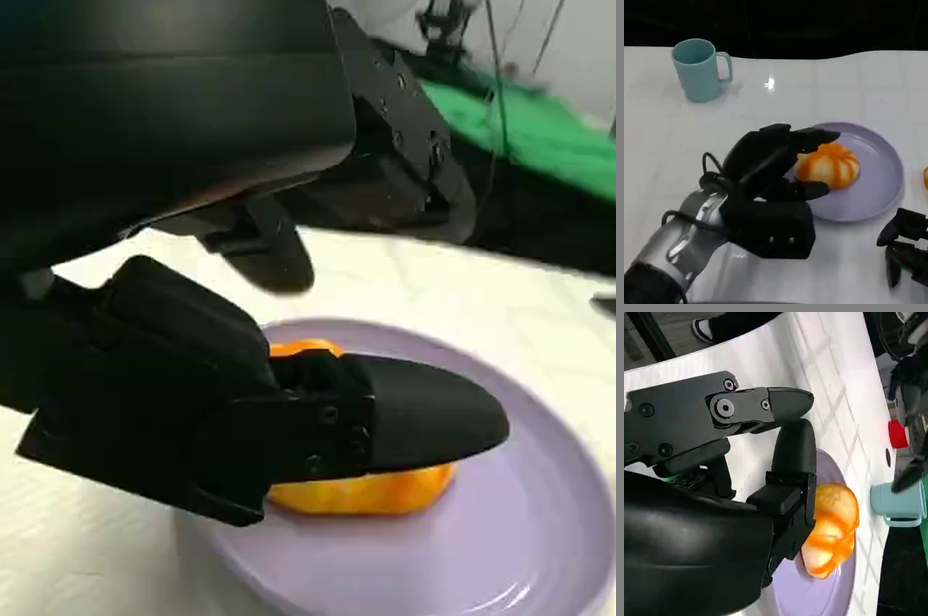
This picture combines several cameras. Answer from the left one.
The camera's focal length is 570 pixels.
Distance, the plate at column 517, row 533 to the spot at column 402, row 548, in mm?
61 mm
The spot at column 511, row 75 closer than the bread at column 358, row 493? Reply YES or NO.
NO
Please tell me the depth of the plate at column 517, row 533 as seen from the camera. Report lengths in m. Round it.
Its depth is about 0.26 m.
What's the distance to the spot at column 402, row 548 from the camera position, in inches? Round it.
9 in, roughly.
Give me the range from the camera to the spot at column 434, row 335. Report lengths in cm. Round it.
Estimated at 41 cm.
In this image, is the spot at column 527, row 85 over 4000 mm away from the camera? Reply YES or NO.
NO
